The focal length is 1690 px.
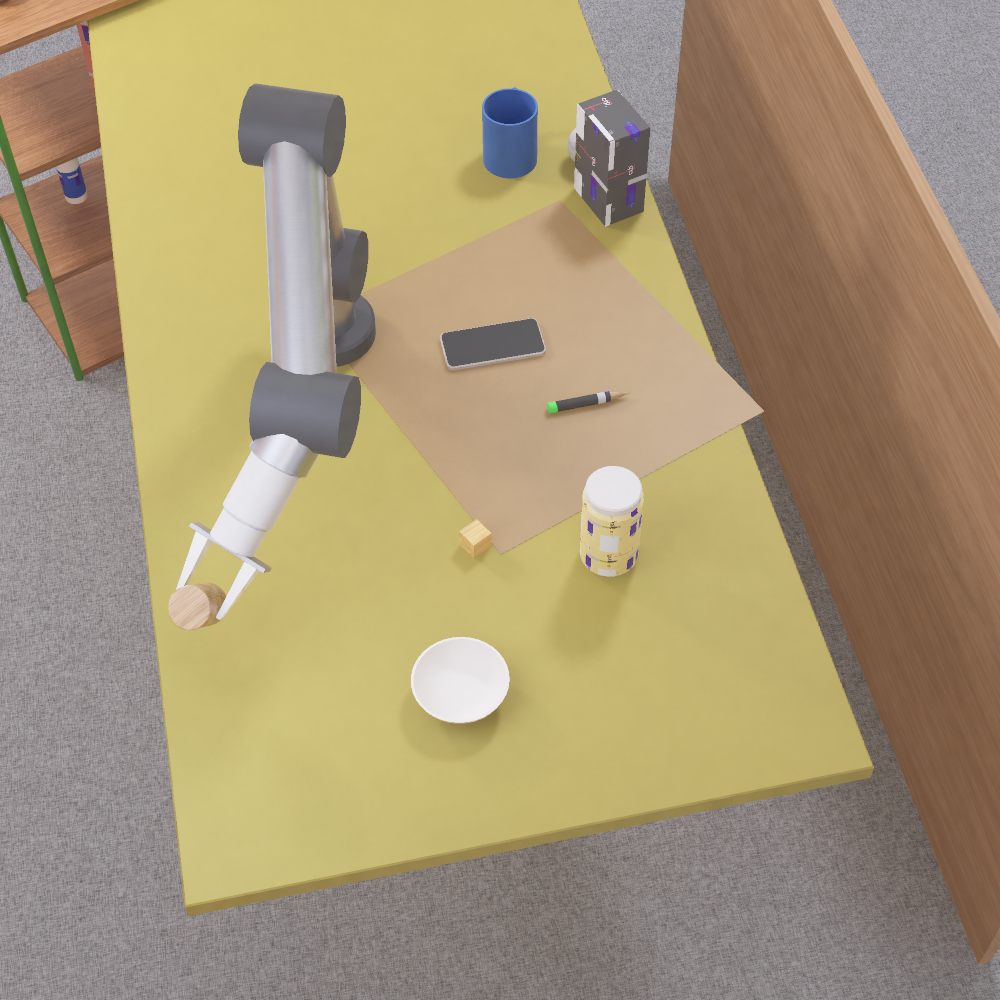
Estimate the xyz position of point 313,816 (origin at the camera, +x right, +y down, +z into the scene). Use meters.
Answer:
(-0.217, 0.368, 1.964)

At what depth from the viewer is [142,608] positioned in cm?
305.4

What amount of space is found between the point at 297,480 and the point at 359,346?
1.409 ft

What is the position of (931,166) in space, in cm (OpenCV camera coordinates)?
(95.1, -73.5, 372.3)

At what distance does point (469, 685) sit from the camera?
81.16 inches

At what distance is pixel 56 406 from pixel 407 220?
3.633 ft

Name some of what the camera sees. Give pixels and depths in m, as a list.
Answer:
- box (611, 157): 2.424 m
- cylinder (196, 605): 1.977 m

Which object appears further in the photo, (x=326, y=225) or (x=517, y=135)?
(x=517, y=135)

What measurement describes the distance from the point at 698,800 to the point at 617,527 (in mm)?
342

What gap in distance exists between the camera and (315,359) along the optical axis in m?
1.953

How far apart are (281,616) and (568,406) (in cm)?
49.5

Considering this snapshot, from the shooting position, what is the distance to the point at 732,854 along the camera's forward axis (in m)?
2.760

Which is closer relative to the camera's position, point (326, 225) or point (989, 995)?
point (326, 225)

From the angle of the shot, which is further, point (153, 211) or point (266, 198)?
point (153, 211)

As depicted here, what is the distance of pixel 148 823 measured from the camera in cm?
280.2

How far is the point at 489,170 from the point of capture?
2.604 m

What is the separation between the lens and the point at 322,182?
6.637 ft

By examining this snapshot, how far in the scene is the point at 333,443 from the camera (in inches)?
76.09
